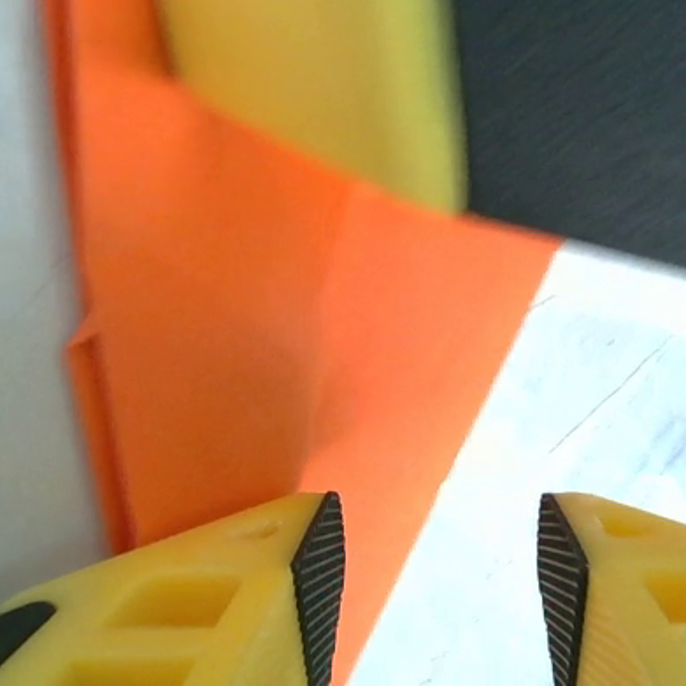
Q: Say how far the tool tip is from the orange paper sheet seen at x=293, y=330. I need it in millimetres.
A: 33 mm
